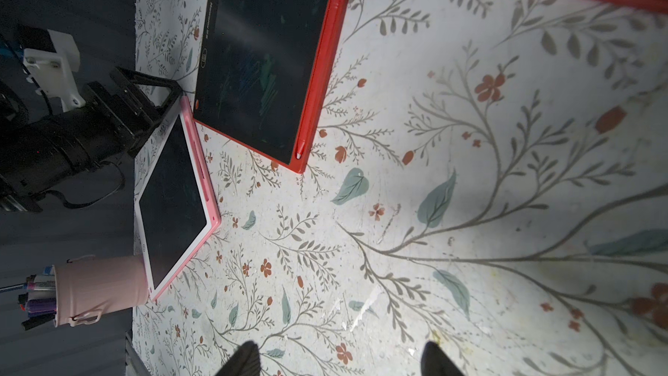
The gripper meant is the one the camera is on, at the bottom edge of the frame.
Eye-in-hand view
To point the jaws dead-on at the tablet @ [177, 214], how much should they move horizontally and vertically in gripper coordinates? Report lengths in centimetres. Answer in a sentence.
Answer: Aligning the claw with the tablet @ [177, 214] in the tool frame takes 23.9cm to the left and 7.5cm down.
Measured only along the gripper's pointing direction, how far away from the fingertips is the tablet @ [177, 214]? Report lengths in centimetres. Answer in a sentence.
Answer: Along the gripper's pointing direction, the tablet @ [177, 214] lies ahead of the fingertips by 25.8cm.
